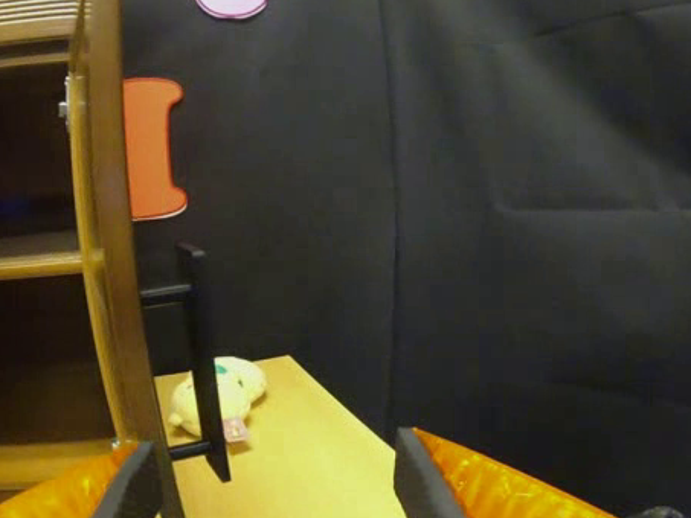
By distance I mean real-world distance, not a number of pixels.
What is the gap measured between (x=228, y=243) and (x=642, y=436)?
1000 millimetres

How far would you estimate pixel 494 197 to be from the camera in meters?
1.005

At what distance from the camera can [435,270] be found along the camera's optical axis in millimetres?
1174

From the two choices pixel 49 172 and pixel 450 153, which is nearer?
pixel 49 172

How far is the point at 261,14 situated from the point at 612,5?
2.595ft

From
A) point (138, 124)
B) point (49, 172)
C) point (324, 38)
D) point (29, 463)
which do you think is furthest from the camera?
point (324, 38)

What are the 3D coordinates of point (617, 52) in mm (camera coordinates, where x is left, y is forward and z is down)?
(-497, 688, -392)

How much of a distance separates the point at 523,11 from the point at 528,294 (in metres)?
0.658

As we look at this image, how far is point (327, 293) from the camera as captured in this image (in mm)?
1221

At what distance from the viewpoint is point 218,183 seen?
1072mm

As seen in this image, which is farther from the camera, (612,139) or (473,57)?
(473,57)

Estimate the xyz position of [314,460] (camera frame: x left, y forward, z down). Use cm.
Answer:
(3.6, 70.0, 35.7)

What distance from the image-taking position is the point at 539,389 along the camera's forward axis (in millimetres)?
921

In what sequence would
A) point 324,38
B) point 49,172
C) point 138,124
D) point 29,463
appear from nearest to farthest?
point 29,463 < point 49,172 < point 138,124 < point 324,38

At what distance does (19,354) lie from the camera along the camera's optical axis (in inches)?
30.89

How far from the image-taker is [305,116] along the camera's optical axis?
3.659ft

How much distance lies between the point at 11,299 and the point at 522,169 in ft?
3.461

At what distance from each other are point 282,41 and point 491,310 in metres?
0.853

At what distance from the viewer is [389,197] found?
1233 millimetres

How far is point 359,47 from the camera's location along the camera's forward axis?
1.129 meters

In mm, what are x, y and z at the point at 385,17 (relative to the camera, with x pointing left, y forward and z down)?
(-131, 1150, -722)

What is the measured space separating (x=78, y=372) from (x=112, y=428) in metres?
0.242
